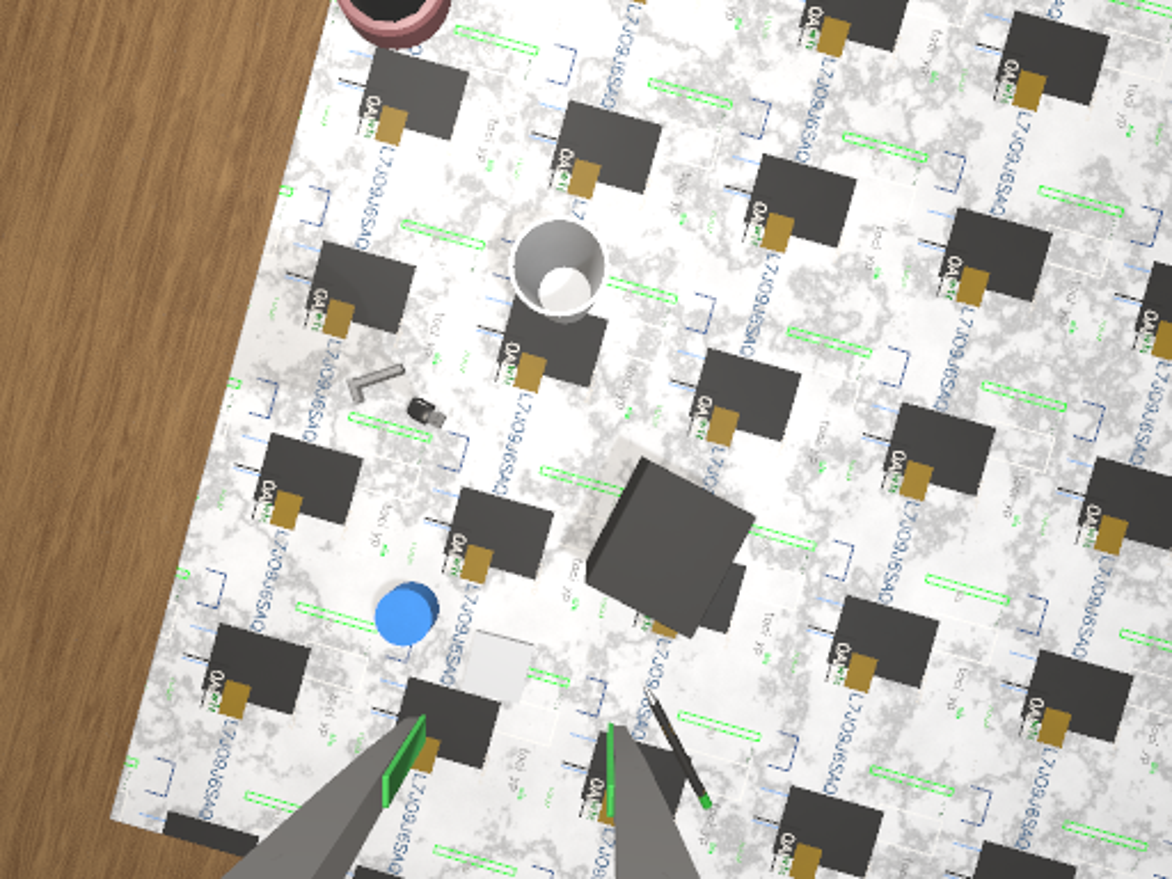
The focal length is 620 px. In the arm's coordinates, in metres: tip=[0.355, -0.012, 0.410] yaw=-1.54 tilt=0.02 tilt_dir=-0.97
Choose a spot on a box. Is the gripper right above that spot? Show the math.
Box: at (667, 548)
Spot straight below the gripper: (573, 510)
Error right in the image ~ 0.068 m
Error up in the image ~ -0.014 m
Image right, in the arm's axes = (cos(yaw), sin(yaw)) = (cos(-1.54), sin(-1.54)) = (0.031, -1.000)
Image up, in the arm's axes = (-sin(yaw), cos(yaw)) = (1.000, 0.031)
Move = error right * image right + error up * image up = 0.068 * (0.031, -1.000) + (-0.014) * (1.000, 0.031) = (-0.012, -0.068) m
Target = tip + move = (0.355, -0.012) + (-0.012, -0.068) = (0.343, -0.080) m
Distance to move = sqrt((-0.012)**2 + (-0.068)**2) = 0.069 m
Lined up (within 0.02 m)? 0.069 >= 0.02, so no
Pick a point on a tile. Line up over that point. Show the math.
Tile: at (497, 667)
Spot straight below the gripper: (573, 510)
Error right in the image ~ -0.058 m
Error up in the image ~ -0.128 m
Image right, in the arm's axes = (cos(yaw), sin(yaw)) = (cos(-1.54), sin(-1.54)) = (0.031, -1.000)
Image up, in the arm's axes = (-sin(yaw), cos(yaw)) = (1.000, 0.031)
Move = error right * image right + error up * image up = -0.058 * (0.031, -1.000) + (-0.128) * (1.000, 0.031) = (-0.130, 0.054) m
Target = tip + move = (0.355, -0.012) + (-0.130, 0.054) = (0.225, 0.042) m
Distance to move = sqrt((-0.130)**2 + 0.054**2) = 0.141 m
Lined up before moving (within 0.02 m)? 0.141 >= 0.02, so no
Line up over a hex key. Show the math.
Hex key: at (371, 378)
Spot straight below the gripper: (573, 510)
Error right in the image ~ -0.164 m
Error up in the image ~ 0.102 m
Image right, in the arm's axes = (cos(yaw), sin(yaw)) = (cos(-1.54), sin(-1.54)) = (0.031, -1.000)
Image up, in the arm's axes = (-sin(yaw), cos(yaw)) = (1.000, 0.031)
Move = error right * image right + error up * image up = -0.164 * (0.031, -1.000) + 0.102 * (1.000, 0.031) = (0.097, 0.167) m
Target = tip + move = (0.355, -0.012) + (0.097, 0.167) = (0.452, 0.155) m
Distance to move = sqrt(0.097**2 + 0.167**2) = 0.193 m
Lined up before moving (within 0.02 m)? 0.193 >= 0.02, so no
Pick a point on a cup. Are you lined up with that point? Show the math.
Cup: at (559, 266)
Spot straight below the gripper: (573, 510)
Error right in the image ~ -0.016 m
Error up in the image ~ 0.196 m
Image right, in the arm's axes = (cos(yaw), sin(yaw)) = (cos(-1.54), sin(-1.54)) = (0.031, -1.000)
Image up, in the arm's axes = (-sin(yaw), cos(yaw)) = (1.000, 0.031)
Move = error right * image right + error up * image up = -0.016 * (0.031, -1.000) + 0.196 * (1.000, 0.031) = (0.196, 0.022) m
Target = tip + move = (0.355, -0.012) + (0.196, 0.022) = (0.551, 0.010) m
Distance to move = sqrt(0.196**2 + 0.022**2) = 0.197 m
Lined up (within 0.02 m)? 0.197 >= 0.02, so no
